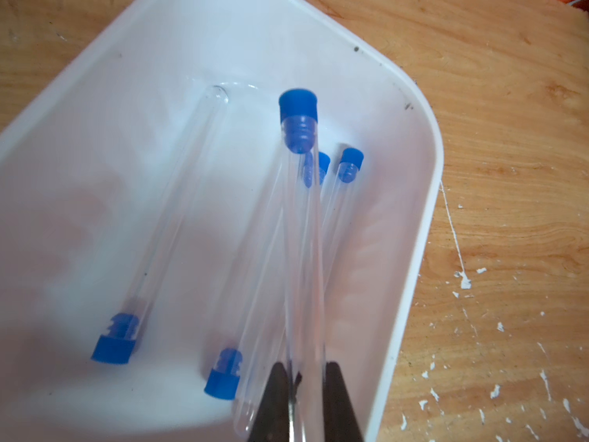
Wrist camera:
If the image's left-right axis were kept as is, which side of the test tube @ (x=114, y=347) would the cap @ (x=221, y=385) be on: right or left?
right
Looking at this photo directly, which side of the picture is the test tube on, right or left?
left
